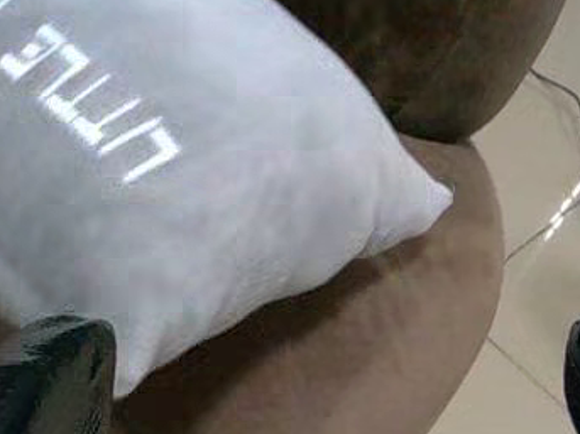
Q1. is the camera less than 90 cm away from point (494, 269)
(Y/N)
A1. Y

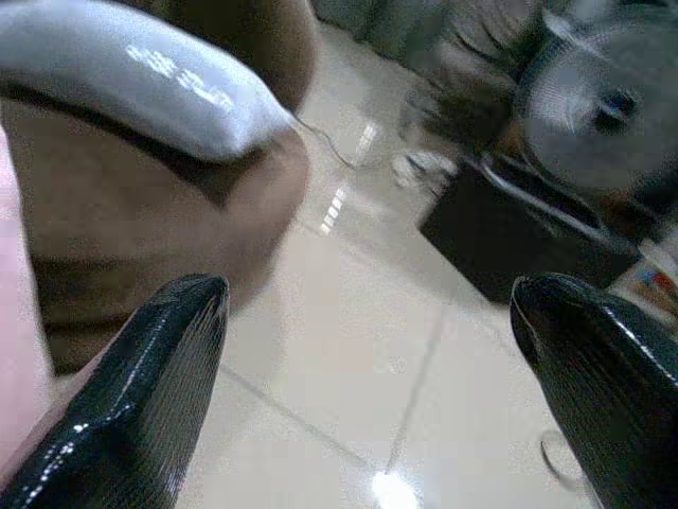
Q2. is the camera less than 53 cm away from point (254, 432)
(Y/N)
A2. N

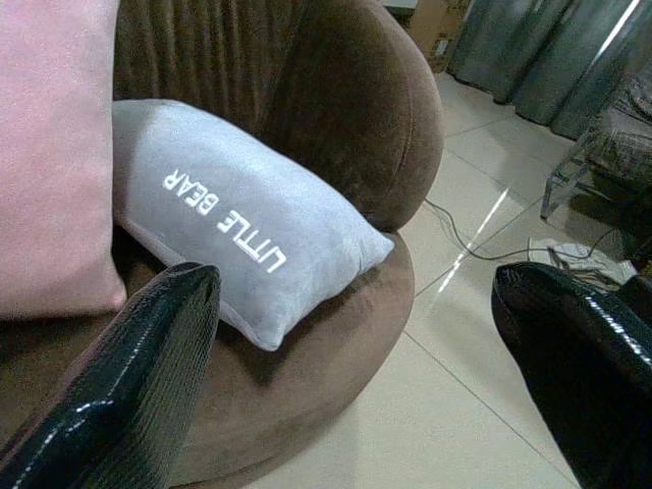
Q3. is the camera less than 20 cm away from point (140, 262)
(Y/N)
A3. N

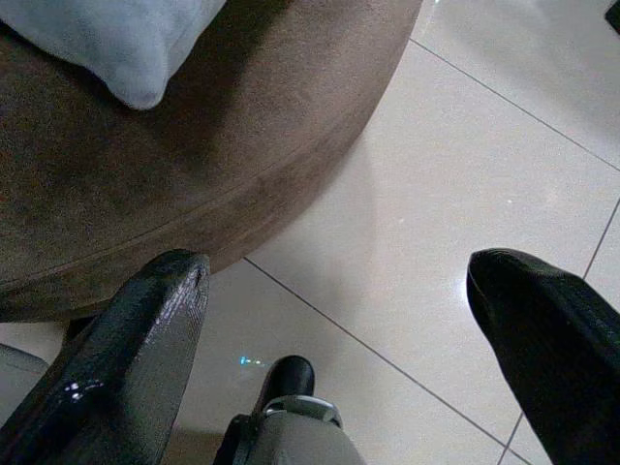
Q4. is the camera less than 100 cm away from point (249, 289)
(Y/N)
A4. Y

